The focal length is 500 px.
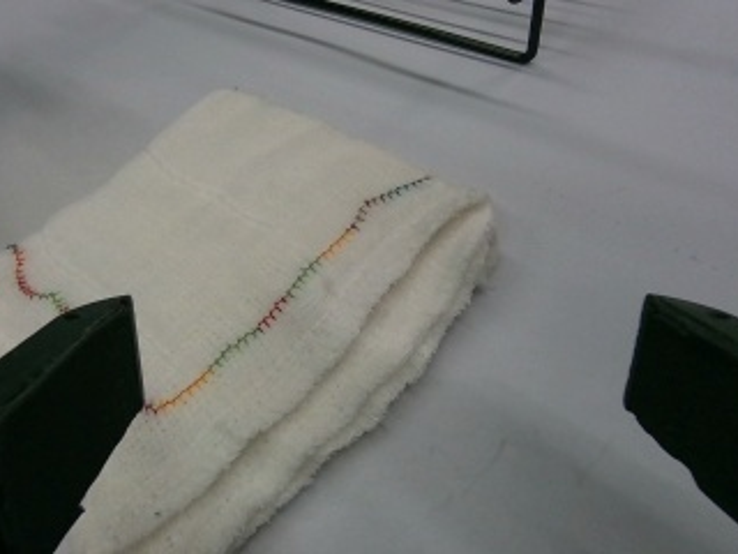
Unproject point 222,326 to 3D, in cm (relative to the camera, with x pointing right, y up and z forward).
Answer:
(-4.4, -1.5, 14.6)

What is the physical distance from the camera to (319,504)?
5.01 inches

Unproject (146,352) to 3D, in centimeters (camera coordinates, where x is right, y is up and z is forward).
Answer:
(-6.7, -2.3, 14.6)

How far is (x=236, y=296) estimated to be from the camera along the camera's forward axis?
150mm

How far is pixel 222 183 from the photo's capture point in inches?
7.03

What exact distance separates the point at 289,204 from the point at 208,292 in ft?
0.129

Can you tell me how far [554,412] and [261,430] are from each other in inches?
3.02

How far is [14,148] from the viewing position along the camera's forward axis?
0.237m

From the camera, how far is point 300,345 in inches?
5.49

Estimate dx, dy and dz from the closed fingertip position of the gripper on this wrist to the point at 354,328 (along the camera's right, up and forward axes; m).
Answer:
(-0.006, -0.006, 0.026)

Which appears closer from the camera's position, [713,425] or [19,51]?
[713,425]

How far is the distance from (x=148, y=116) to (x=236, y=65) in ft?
0.167

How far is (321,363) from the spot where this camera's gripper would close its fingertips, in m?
0.031

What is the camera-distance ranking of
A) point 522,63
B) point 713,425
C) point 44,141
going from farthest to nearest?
point 44,141
point 522,63
point 713,425

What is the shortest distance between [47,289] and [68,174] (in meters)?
0.082

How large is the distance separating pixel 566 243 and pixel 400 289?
0.191 ft

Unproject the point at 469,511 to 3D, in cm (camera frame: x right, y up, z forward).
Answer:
(2.4, -5.7, 12.3)

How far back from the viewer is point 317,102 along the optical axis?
221 mm

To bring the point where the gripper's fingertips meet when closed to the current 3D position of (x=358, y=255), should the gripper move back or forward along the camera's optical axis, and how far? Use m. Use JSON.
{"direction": "forward", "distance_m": 0.037}

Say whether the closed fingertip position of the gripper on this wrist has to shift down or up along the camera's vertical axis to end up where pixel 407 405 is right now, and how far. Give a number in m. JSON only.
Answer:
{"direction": "down", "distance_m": 0.027}

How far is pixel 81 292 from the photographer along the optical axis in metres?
0.160

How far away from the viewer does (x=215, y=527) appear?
12.4cm

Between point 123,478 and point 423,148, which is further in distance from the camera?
point 423,148

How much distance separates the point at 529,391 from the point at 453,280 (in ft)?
0.118

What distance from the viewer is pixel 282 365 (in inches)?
5.41

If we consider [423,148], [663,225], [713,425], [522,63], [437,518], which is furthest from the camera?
[522,63]

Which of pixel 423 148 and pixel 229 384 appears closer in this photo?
pixel 229 384
